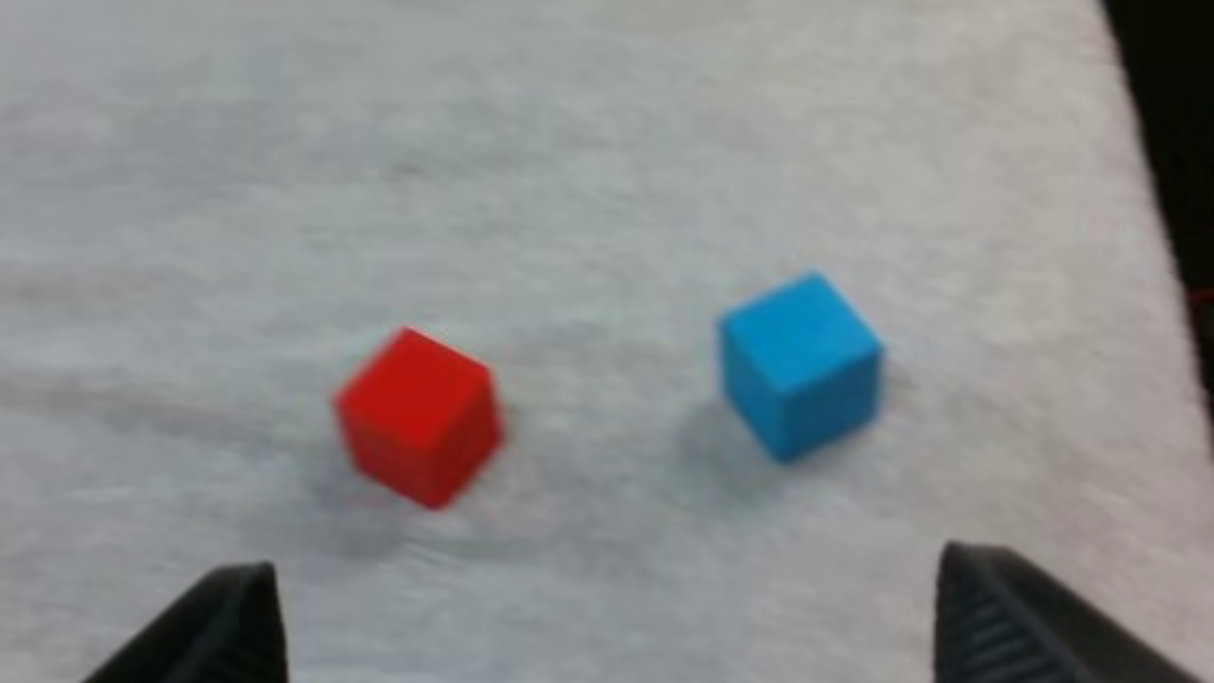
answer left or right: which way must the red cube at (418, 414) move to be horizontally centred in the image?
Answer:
Right.
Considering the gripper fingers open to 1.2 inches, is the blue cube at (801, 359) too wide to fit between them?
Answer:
Yes.
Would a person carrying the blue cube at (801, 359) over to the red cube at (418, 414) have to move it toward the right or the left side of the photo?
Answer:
Left.
